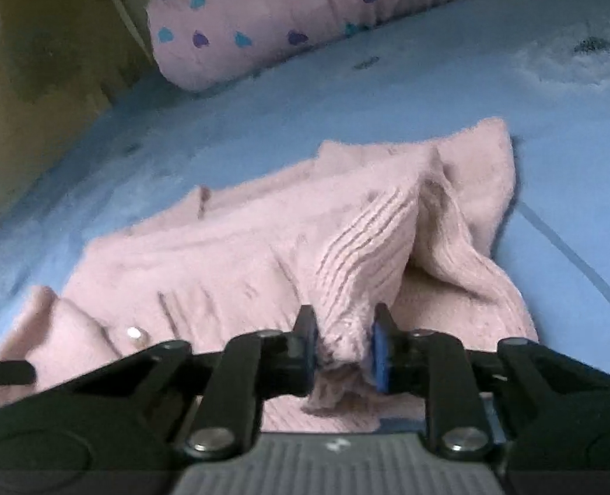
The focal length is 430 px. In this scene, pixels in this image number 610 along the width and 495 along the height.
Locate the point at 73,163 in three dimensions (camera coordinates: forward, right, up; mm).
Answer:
(1152, -698, 237)

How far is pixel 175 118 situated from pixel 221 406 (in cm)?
100.5

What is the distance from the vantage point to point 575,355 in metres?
0.140

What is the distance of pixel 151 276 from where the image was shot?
13.03 inches

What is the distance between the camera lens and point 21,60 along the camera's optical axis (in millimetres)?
1092

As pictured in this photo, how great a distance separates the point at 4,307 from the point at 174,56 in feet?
2.222

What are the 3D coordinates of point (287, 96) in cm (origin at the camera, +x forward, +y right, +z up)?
(66.2, -3.1, 24.0)

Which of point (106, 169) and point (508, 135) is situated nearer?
point (508, 135)

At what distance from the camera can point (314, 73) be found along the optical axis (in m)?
0.704

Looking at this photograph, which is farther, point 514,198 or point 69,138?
point 69,138

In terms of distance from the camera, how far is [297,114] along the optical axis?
1.798 ft

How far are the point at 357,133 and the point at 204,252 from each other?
19.0 centimetres

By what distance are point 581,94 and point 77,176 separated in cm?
112.8

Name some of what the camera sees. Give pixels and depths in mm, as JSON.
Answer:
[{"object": "cardigan", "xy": [246, 247], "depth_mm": 294}]

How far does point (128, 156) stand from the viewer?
885 mm

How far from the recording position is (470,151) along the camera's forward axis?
0.844ft

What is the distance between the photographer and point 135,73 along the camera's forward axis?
1576 millimetres
